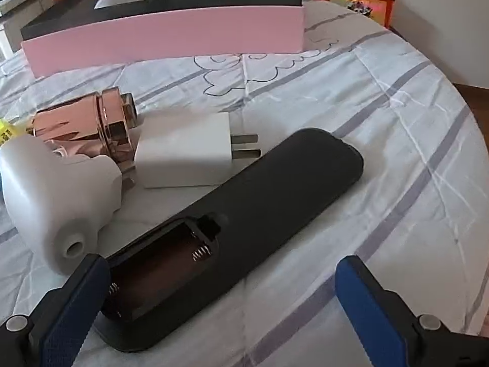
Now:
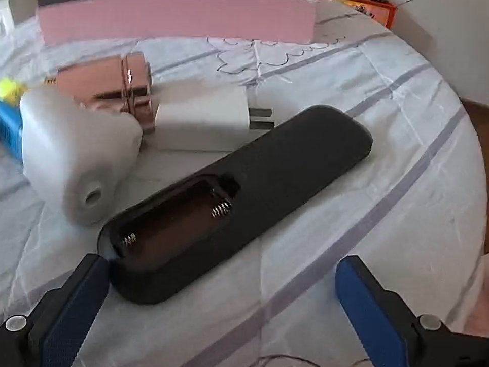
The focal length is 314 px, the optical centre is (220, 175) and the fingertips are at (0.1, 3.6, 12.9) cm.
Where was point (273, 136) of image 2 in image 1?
[257, 167]
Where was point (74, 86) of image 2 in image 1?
[53, 128]
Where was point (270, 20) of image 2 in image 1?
[258, 32]
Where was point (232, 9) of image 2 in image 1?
[216, 24]
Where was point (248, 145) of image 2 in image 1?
[232, 178]
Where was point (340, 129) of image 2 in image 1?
[329, 153]
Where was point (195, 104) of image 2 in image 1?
[176, 137]
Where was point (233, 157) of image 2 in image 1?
[217, 192]
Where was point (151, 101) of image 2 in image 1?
[131, 137]
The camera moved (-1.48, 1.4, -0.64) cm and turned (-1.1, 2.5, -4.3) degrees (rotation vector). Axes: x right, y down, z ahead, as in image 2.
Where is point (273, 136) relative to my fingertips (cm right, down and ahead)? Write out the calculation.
Same point in image 1: (257, 167)
Lens distortion: small
Without the rotation = (257, 167) rotated by (1.1, -2.5, 4.3) degrees = (244, 163)
Parallax in x = 244 - 273 = -29 px
Pixels from centre = 244 - 220 = 24 px
Depth = (focal length * move right - pixels from centre * move ahead) / parallax = (314 * (-1.48) - 24 * (-0.64)) / (-29) = (-464.72 - (-15.36)) / (-29) = -449.36 / (-29) = 15.5 cm
Right of the camera = (x - centre x) * depth / focal length = (273 - 220) * 15.5 / 314 = 2.6 cm
Down from the camera = (y - centre y) * depth / focal length = (136 - 175) * 15.5 / 314 = -1.9 cm
From the fingertips = (right, down, depth) - fingertips = (2.6, -1.9, 15.5) - (0.1, 3.6, 12.9) = (2.5, -5.5, 2.6) cm
Between the fingers? no
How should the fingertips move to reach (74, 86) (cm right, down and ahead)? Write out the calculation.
Same point in image 1: (53, 128)
Lens distortion: too large to triangulate
Estimated depth ≈ 14.9 cm
Right of the camera ≈ -7.7 cm
Down from the camera ≈ -4.8 cm
From the fingertips = (right, down, depth) - fingertips = (-7.7, -4.8, 14.9) - (0.1, 3.6, 12.9) = (-7.8, -8.4, 2.0) cm
Between the fingers? no
